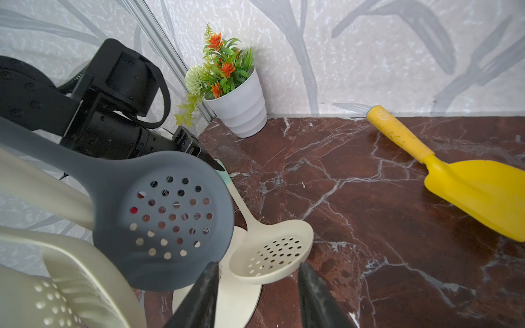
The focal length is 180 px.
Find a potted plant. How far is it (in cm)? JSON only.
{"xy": [223, 82], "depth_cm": 35.3}
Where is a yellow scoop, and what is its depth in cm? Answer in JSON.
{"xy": [471, 183], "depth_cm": 19.4}
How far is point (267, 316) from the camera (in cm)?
20.3
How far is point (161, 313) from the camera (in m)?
0.258
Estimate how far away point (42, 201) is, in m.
0.122
